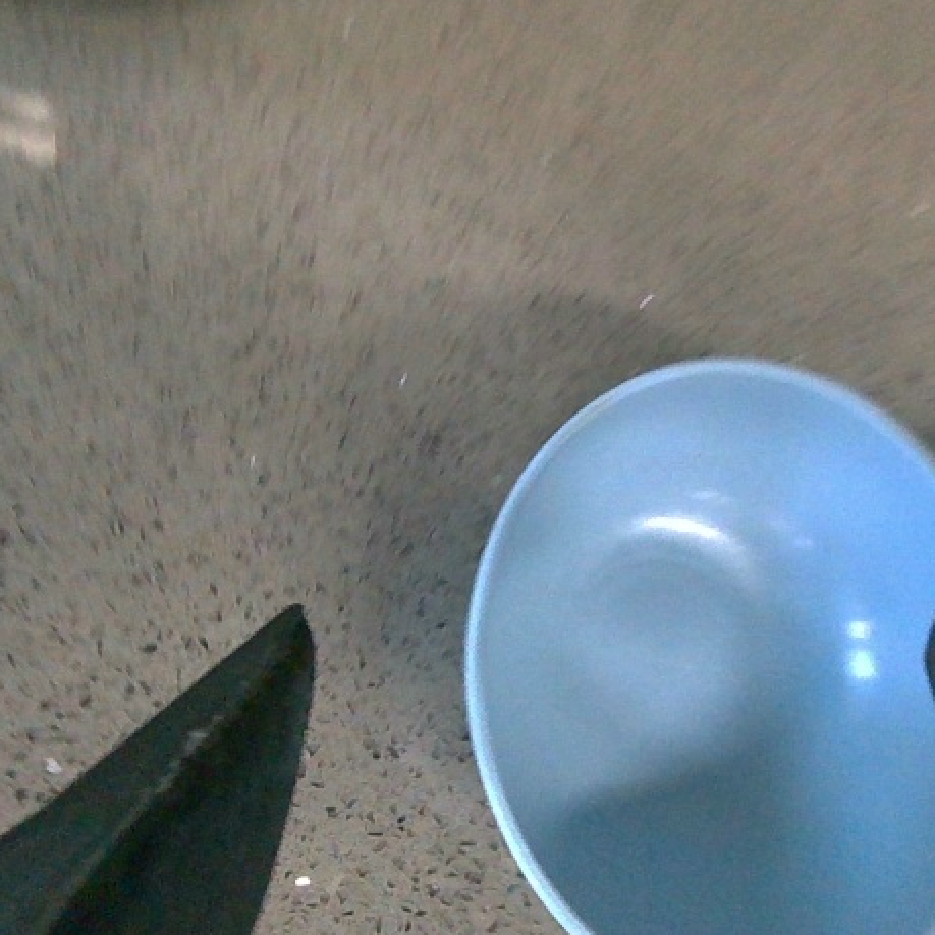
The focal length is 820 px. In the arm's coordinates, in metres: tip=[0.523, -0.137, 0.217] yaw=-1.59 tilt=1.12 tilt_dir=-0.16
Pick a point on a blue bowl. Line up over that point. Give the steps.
Blue bowl: at (732, 656)
Going straight down, the gripper lands at: (399, 820)
Gap right in the image ≈ 0.094 m
Gap up in the image ≈ 0.050 m
Image right, in the arm's axes = (cos(yaw), sin(yaw)) = (cos(-1.59), sin(-1.59)) = (-0.019, -1.000)
Image up, in the arm's axes = (-sin(yaw), cos(yaw)) = (1.000, -0.019)
Move = gap right × image right + gap up × image up = 0.094 × (-0.019, -1.000) + 0.050 × (1.000, -0.019) = (0.048, -0.095) m
Target = tip + move = (0.523, -0.137) + (0.048, -0.095) = (0.571, -0.232) m
Distance to move = √(0.048² + (-0.095)²) = 0.106 m
Lined up before the move (within 0.02 m)? 0.106 ≥ 0.02, so no
